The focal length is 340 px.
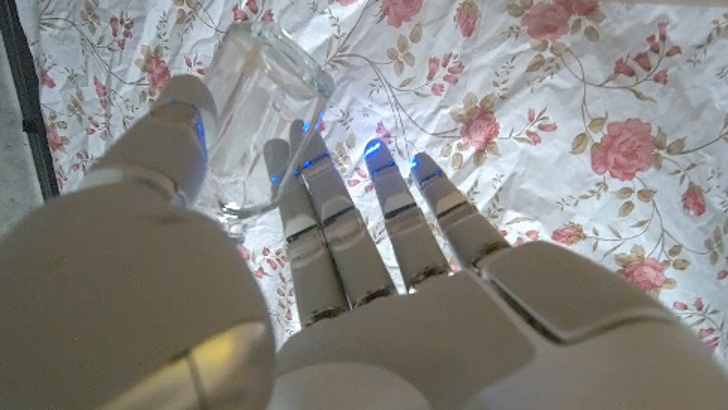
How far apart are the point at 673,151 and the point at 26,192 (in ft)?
4.11

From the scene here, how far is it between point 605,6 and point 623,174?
213mm

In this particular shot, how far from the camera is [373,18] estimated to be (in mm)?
516

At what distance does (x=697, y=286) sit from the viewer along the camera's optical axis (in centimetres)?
49.8

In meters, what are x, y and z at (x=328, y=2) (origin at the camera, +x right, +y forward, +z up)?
(-0.053, 0.523, 0.284)

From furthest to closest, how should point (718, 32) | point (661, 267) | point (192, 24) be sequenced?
point (192, 24)
point (661, 267)
point (718, 32)

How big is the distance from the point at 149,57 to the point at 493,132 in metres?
0.61

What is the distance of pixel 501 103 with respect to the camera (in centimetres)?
49.7

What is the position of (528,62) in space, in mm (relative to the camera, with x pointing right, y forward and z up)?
(234, 480, 186)

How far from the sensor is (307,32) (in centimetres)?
54.3

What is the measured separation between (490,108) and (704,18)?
280 mm

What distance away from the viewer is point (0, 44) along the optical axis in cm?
69.4

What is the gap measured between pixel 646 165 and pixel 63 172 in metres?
1.11

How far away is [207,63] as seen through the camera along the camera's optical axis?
59.4 cm

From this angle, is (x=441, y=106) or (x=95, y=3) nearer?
(x=441, y=106)

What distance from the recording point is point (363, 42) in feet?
1.73

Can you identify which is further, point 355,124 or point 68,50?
point 68,50

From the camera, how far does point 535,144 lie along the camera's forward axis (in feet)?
1.63

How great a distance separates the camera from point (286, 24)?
0.54 meters

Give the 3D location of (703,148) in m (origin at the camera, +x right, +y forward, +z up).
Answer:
(0.474, 0.464, 0.071)

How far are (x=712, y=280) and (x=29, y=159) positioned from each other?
4.357 feet

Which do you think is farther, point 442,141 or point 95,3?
point 95,3

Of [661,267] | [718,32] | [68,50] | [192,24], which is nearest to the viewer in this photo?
[718,32]
